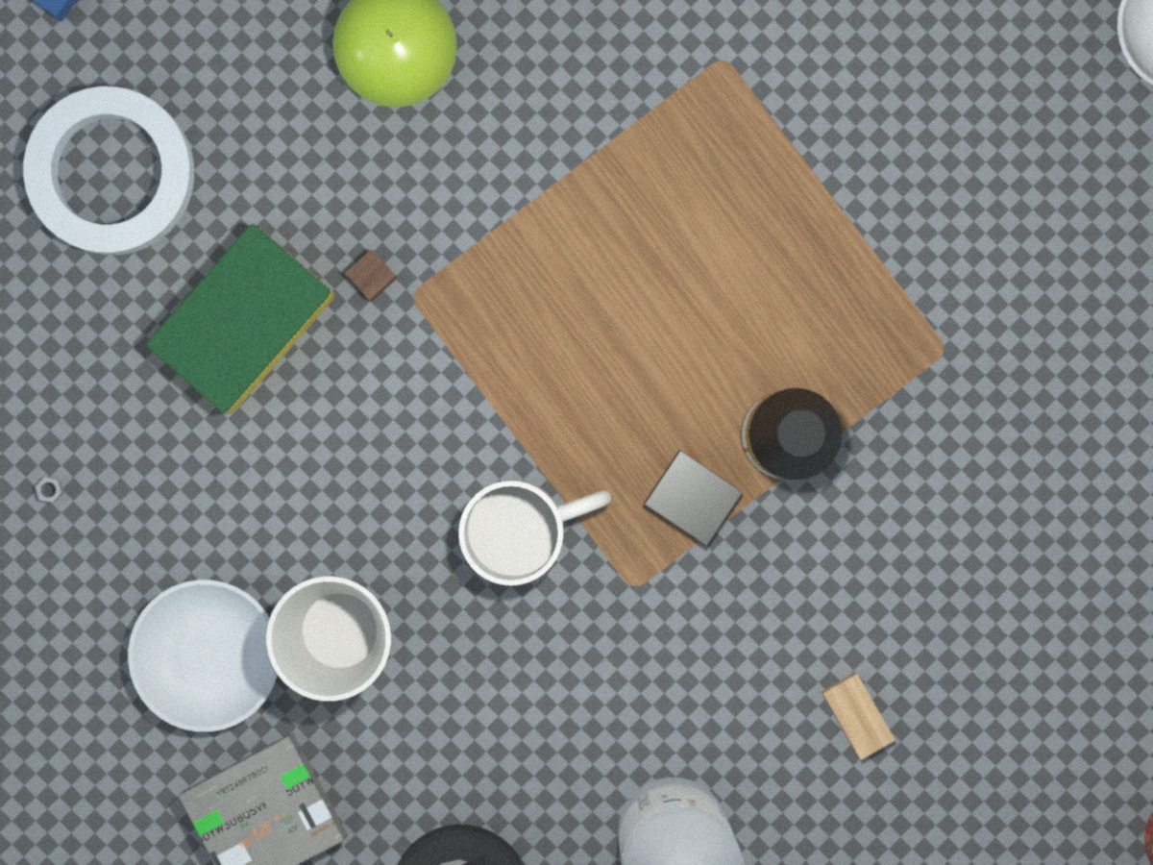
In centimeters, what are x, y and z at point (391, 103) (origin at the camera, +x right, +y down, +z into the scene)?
(-12.5, -22.2, 176.0)

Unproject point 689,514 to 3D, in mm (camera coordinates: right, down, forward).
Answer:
(77, 56, 1774)

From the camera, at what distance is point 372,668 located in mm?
1741

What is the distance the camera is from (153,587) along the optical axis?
1.804 m

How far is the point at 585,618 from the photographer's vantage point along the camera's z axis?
1804 millimetres

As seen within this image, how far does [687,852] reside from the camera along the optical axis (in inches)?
62.04

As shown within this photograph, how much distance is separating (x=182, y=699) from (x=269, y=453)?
0.589 ft

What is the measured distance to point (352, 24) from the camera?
173.9 cm

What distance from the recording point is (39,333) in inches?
71.08

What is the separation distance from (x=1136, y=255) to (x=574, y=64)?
1.347 ft

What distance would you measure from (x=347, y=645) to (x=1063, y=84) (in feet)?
2.063

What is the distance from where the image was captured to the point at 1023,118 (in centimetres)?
180.7

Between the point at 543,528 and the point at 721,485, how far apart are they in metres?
0.127

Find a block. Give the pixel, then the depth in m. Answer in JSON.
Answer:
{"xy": [693, 497], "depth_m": 1.774}

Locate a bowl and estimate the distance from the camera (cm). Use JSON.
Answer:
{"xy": [202, 655], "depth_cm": 180.0}

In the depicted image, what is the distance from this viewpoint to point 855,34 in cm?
180.7
